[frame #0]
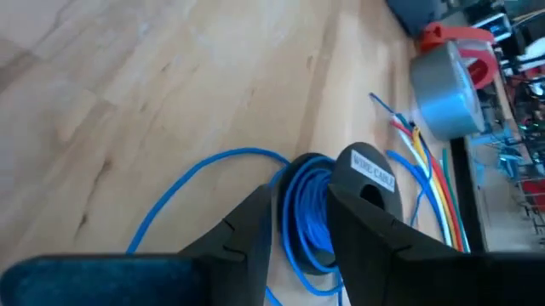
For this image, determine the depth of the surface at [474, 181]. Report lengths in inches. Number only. 15.4
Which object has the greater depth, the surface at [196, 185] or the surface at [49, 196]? surface at [196, 185]
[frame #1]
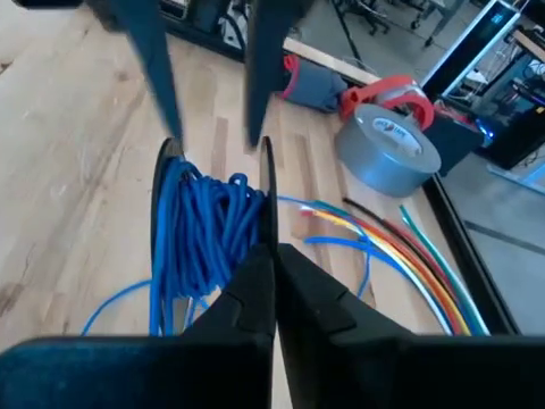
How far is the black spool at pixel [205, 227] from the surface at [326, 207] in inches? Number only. 11.8
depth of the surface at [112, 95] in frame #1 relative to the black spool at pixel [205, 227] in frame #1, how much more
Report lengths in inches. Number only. 10.0
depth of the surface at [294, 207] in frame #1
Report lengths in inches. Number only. 15.6
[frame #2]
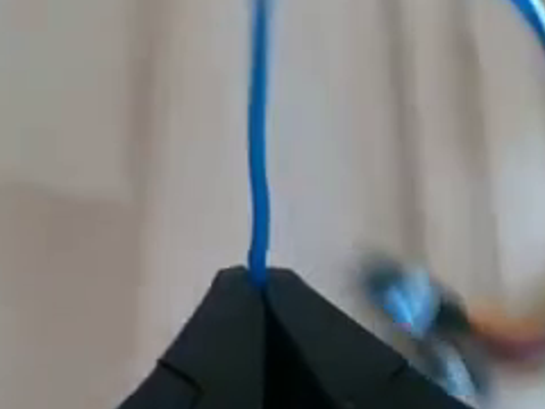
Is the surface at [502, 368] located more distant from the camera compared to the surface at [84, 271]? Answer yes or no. yes
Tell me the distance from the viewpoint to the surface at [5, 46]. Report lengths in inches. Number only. 8.0
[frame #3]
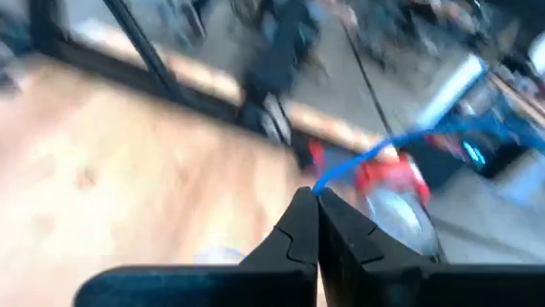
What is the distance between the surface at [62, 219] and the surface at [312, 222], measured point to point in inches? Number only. 14.7
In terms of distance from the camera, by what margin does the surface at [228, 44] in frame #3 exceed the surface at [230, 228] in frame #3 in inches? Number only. 101.5
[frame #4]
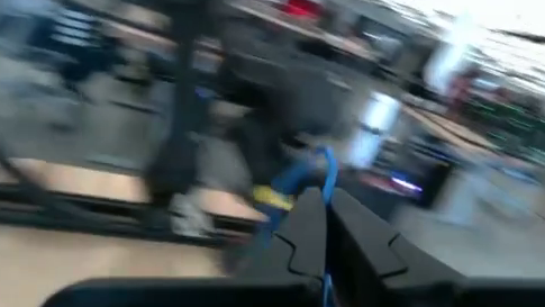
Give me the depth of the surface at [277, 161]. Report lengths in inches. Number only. 14.0
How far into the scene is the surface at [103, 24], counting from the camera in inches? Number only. 103.5
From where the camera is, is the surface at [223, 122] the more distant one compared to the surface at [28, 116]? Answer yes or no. no
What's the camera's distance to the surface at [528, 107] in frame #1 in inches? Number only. 115.4
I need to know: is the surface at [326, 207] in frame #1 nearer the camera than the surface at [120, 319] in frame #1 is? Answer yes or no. no
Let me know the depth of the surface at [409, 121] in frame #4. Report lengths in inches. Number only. 138.0
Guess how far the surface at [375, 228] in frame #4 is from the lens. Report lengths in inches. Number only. 2.9
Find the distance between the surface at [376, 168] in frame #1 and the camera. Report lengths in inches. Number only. 18.7
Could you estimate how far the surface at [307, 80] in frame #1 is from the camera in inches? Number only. 20.7
